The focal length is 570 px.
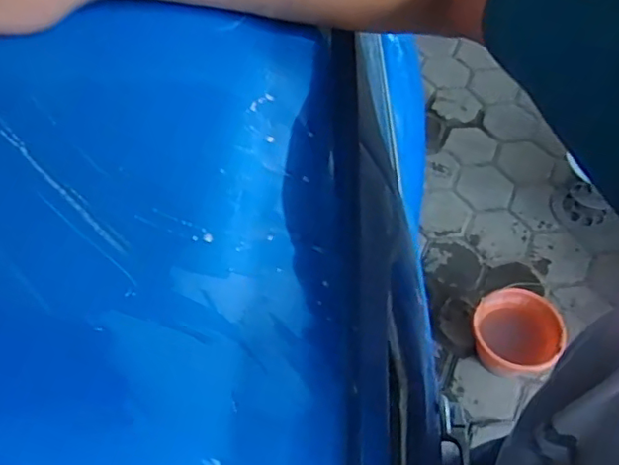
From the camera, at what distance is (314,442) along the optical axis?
0.819ft

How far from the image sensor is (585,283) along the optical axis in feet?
5.404

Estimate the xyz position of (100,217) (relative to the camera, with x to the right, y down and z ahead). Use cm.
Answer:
(-9.1, -0.7, 24.9)

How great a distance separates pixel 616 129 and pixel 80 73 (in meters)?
0.285

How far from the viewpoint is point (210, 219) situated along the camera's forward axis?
0.277m

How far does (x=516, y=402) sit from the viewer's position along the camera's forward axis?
149.9 cm

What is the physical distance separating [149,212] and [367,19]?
8.29 inches

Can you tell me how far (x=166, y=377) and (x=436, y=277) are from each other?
1.577 meters

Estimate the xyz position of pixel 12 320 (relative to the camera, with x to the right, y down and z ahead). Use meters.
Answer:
(-0.112, 0.033, 0.216)

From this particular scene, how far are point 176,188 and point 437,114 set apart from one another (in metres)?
1.946

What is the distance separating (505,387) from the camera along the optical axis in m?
1.523

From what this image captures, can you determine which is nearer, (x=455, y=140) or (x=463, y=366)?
(x=463, y=366)

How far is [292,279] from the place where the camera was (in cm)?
28.3

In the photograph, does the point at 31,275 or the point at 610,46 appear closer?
the point at 31,275

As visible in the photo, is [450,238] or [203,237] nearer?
[203,237]

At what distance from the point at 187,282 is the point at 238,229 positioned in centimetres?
4.1

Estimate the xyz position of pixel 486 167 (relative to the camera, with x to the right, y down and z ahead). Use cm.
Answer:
(59.9, -22.0, 194.4)

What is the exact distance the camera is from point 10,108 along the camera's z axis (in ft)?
0.861

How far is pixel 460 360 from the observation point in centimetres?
158.2

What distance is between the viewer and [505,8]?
0.319m

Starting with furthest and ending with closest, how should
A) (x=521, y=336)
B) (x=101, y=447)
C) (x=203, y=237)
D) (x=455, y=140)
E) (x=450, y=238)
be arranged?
(x=455, y=140) → (x=450, y=238) → (x=521, y=336) → (x=203, y=237) → (x=101, y=447)

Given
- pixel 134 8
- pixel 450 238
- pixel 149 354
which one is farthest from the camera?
pixel 450 238

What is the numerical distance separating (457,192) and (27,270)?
179.5 centimetres
